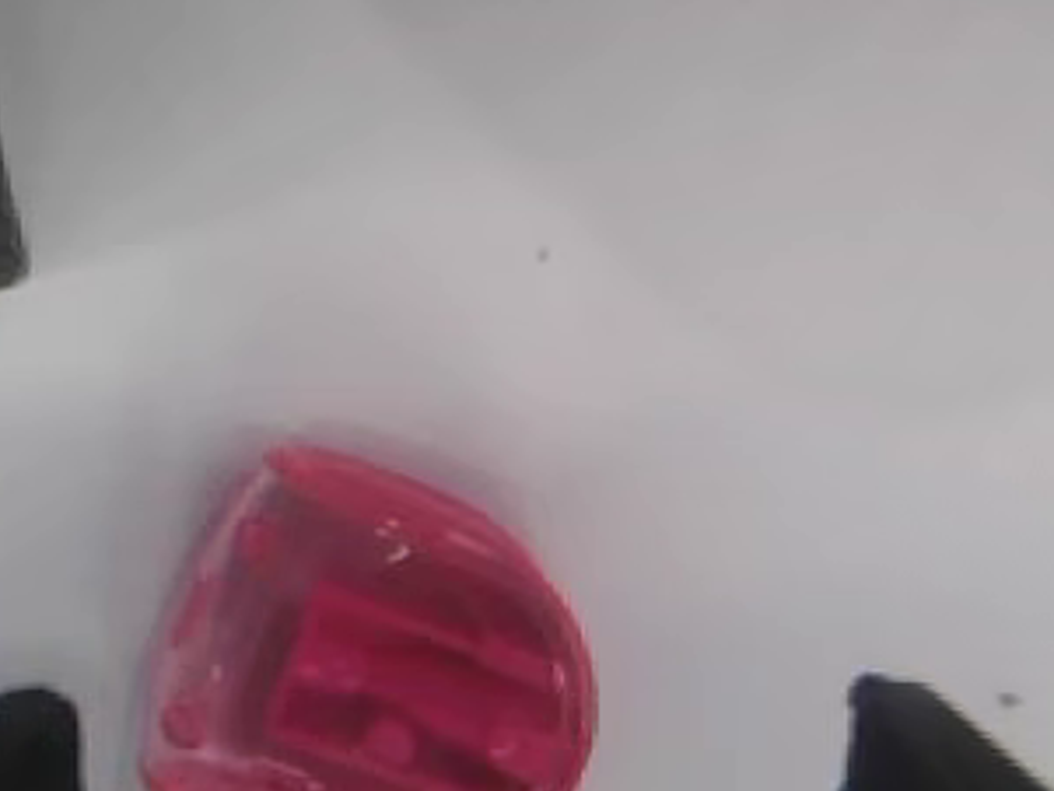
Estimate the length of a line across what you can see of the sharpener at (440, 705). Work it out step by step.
Physical size ≈ 4.1 cm
Opposite edges: (173, 602), (587, 762)
Apparent size = √((587 - 173)² + (762 - 602)²) = 444 px
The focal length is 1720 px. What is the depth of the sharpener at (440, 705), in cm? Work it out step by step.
Depth = focal length × physical size / apparent size = 1720 × 4.1 / 444 = 15.9 cm
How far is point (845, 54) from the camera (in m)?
0.174
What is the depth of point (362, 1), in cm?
16.8
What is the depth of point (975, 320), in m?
0.178
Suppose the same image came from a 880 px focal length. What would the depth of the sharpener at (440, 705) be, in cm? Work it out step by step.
Depth = focal length × physical size / apparent size = 880 × 4.1 / 444 = 8.1 cm
